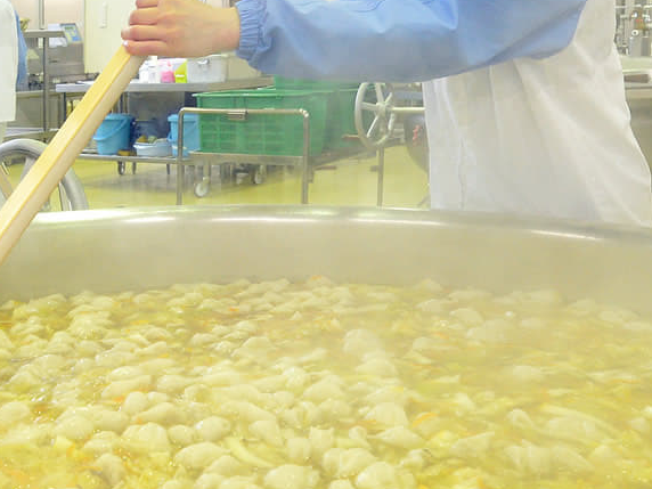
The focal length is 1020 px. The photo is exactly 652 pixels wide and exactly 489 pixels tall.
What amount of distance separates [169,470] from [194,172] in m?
6.45

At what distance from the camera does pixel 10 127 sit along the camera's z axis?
6.17 metres

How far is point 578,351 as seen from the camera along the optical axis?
1226mm

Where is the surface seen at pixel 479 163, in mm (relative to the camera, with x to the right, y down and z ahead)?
(240, -132, 1689)

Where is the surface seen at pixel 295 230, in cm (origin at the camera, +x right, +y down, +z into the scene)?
(-5, -2, 142)

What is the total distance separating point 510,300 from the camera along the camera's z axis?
133 centimetres

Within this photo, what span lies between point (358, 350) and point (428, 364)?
0.26 feet

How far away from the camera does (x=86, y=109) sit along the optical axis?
1142 millimetres

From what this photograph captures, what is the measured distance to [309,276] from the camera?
1459 mm

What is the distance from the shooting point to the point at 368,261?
4.67ft

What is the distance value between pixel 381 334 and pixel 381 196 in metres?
3.84

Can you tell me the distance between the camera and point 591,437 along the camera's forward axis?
99 centimetres

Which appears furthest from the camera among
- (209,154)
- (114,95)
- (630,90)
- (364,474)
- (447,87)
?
(209,154)

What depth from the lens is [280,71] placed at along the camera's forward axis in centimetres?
136

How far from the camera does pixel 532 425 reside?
1013 mm

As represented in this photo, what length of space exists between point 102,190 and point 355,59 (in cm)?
553

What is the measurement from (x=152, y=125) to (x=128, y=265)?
6.66m

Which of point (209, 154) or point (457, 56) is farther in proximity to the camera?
point (209, 154)

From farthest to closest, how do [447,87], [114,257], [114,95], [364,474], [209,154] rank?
[209,154] → [447,87] → [114,257] → [114,95] → [364,474]

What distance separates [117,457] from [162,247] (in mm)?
520

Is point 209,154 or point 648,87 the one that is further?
point 209,154

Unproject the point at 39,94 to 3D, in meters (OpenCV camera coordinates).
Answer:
(-2.36, -1.23, 8.12)

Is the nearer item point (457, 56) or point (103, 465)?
point (103, 465)
